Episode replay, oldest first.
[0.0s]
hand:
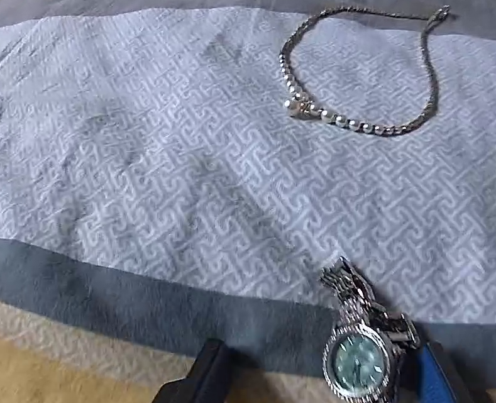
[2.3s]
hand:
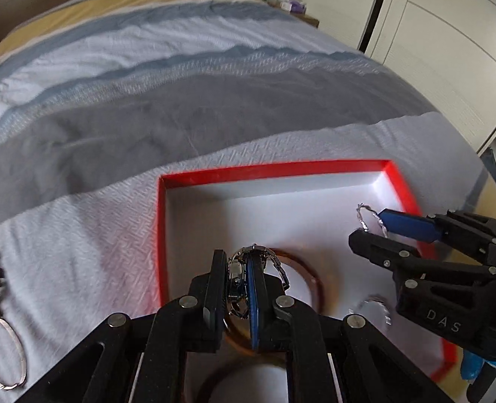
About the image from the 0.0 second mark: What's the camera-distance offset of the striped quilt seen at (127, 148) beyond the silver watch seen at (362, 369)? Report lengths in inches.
About 2.4 inches.

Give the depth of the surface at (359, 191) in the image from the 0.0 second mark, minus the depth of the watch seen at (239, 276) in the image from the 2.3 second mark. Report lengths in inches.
0.8 inches.

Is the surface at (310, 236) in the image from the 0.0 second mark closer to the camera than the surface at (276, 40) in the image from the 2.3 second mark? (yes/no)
Yes.

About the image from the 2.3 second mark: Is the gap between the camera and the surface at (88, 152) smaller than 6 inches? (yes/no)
No.

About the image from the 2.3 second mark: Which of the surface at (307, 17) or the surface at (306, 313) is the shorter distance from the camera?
The surface at (306, 313).

